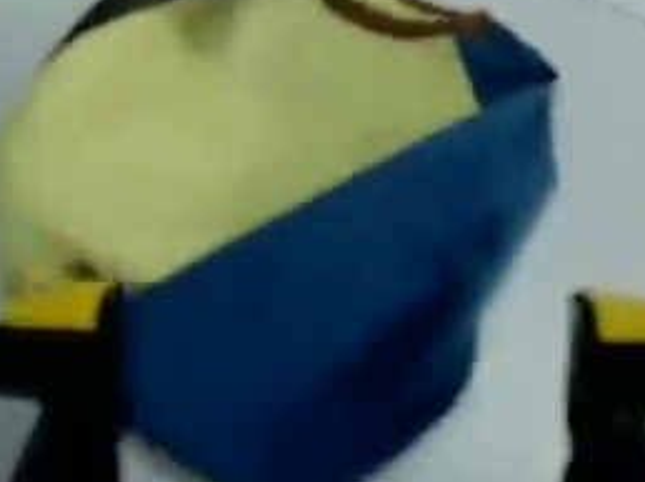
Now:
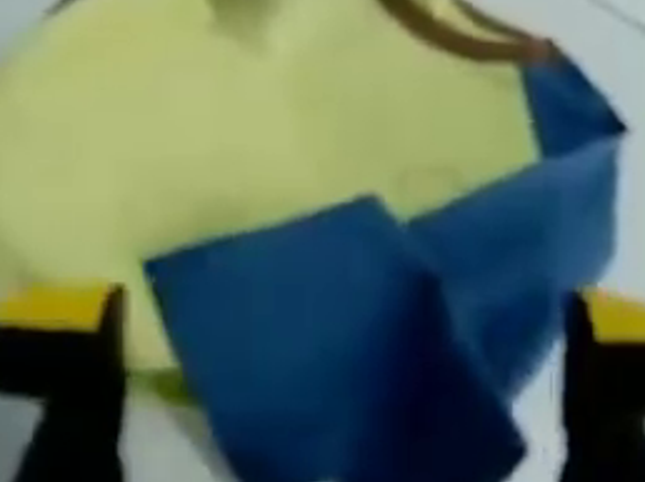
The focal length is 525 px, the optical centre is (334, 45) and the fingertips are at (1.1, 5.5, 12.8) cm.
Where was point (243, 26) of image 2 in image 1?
[213, 47]
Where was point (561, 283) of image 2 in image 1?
[508, 219]
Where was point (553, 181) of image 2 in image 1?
[491, 129]
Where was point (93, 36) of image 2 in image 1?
[87, 78]
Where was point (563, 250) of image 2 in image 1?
[506, 184]
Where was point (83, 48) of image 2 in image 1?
[81, 90]
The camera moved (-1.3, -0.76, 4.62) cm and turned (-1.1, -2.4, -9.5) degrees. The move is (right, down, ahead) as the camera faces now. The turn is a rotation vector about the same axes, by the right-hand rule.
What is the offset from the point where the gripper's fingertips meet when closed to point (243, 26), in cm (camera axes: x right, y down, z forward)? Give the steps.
Match in image 1: (213, 47)
Lens distortion: small
With the camera's turn undone = (213, 47) rotated by (1.1, 2.4, 9.5) degrees = (238, 19)
Parallax in y = 19 - 26 = -7 px, too small to triangulate
Depth ~ 29.4 cm
Right of the camera = (x - centre x) * depth / focal length = (243 - 334) * 29.4 / 525 = -5.1 cm
Down from the camera = (y - centre y) * depth / focal length = (26 - 45) * 29.4 / 525 = -1.1 cm
From the fingertips = (right, down, depth) - fingertips = (-5.1, -1.1, 29.4) - (1.1, 5.5, 12.8) = (-6.2, -6.6, 16.6) cm
If I closed now, would that point be between the fingertips? no
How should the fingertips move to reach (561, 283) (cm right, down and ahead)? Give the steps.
Match in image 1: (508, 219)
Lens distortion: too large to triangulate
Depth ~ 18.1 cm
Right of the camera ~ 9.1 cm
Down from the camera ~ 9.5 cm
From the fingertips = (right, down, depth) - fingertips = (9.1, 9.5, 18.1) - (1.1, 5.5, 12.8) = (8.0, 4.0, 5.3) cm
If I closed now, would that point be between the fingertips? no
